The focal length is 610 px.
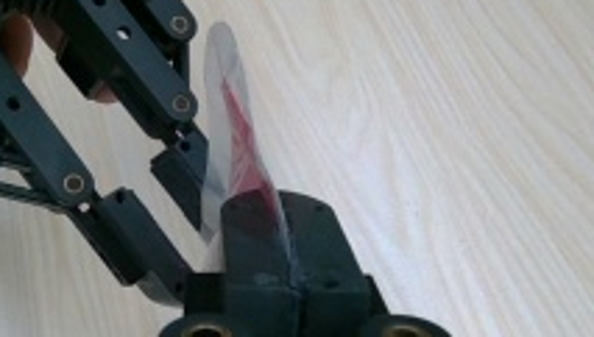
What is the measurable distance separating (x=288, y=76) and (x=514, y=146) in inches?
5.38

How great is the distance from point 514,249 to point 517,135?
7.5 centimetres

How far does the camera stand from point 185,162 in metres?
0.16

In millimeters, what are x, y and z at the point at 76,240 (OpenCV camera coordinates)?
(-110, 36, 290)

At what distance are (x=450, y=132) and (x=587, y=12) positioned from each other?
0.502 feet

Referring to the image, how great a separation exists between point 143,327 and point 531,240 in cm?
20.8

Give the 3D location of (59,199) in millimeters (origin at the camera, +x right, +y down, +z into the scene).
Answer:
(-57, 7, 139)

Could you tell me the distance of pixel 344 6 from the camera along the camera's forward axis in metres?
0.41

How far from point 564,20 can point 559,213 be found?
15.1cm

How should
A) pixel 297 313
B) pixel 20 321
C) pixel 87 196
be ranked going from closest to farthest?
pixel 297 313, pixel 87 196, pixel 20 321

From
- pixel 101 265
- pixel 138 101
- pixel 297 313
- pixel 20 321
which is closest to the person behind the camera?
pixel 297 313

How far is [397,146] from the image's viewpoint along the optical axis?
0.35 metres

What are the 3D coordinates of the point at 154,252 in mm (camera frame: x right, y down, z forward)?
(-36, 21, 148)

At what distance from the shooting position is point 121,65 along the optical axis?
159 millimetres

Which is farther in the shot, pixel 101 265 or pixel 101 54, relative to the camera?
pixel 101 265

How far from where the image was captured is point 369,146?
1.153 ft

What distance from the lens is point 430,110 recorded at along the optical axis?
373 mm

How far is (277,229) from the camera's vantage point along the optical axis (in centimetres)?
9.4

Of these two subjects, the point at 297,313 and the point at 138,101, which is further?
the point at 138,101

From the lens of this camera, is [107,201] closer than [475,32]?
Yes

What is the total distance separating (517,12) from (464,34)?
47 millimetres

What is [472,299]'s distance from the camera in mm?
314

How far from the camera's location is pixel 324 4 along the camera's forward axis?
404 mm
